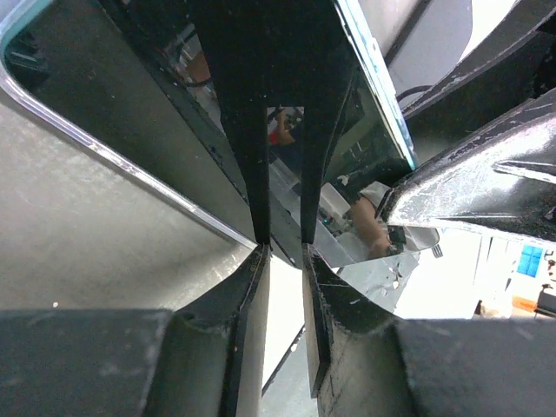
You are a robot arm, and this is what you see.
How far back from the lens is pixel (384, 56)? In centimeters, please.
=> 20.6 cm, roughly.
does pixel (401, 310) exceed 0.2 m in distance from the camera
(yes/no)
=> Yes
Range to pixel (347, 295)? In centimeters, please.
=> Approximately 8.8 cm.
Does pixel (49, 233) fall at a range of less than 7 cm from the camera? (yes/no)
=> No
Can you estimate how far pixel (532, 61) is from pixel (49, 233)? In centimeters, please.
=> approx 16.0 cm
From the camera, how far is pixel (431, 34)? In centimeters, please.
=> 24.0 cm.
